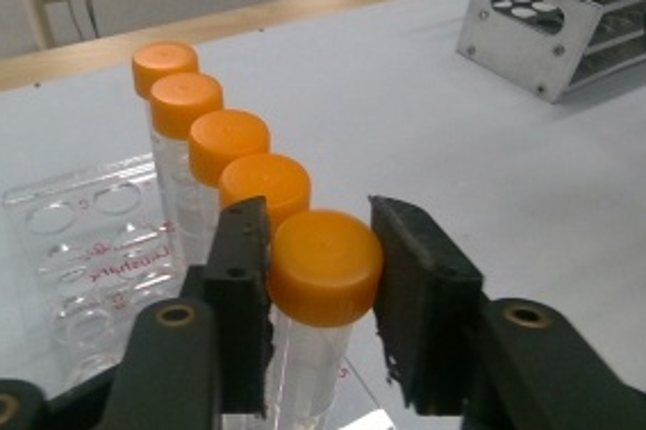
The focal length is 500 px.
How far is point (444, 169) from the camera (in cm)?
31.1
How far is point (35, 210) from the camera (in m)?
0.28
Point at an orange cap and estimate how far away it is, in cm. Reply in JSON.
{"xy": [326, 249], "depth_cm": 8.5}
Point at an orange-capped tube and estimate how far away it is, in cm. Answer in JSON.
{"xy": [269, 176], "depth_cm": 9.9}
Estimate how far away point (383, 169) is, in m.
0.31
